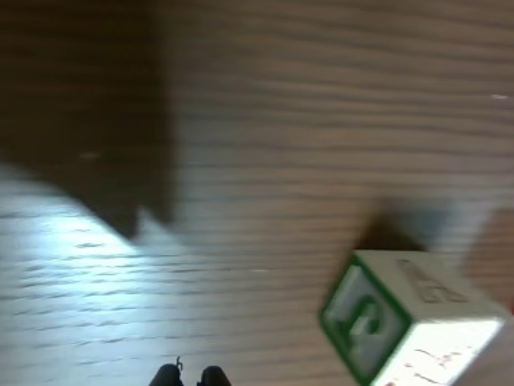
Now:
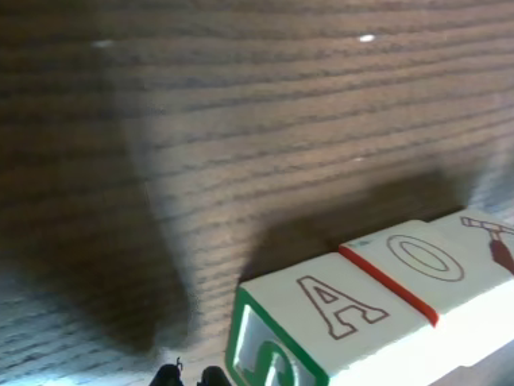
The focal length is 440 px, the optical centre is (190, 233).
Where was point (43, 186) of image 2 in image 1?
[433, 166]
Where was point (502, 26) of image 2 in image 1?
out of view
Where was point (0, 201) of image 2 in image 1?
[413, 170]
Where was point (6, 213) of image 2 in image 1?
[411, 177]
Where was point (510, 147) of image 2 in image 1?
out of view
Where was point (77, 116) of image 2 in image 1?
[467, 133]
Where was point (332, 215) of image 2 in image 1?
out of view
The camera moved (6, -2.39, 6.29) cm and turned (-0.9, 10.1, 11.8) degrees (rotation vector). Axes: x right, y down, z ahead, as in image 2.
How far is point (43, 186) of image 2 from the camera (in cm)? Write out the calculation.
Same point in image 1: (433, 166)
Lens distortion: small
Without the rotation = (433, 166) rotated by (0.9, -10.1, -11.8) degrees = (323, 127)
Shift in x = 323 − 43 = 280 px
Pixels from centre = 323 − 190 = 133 px
Depth = (focal length × move right − pixels from centre × move ahead) ÷ shift = (440 × 6 − 133 × 6.29) ÷ 280 = (2640 − 836.57) ÷ 280 = 1803.43 ÷ 280 = 6.4 cm
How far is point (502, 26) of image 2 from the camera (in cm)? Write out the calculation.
Same point in image 1: out of view, so can't triangulate
Depth by eye ≈ 10.0 cm
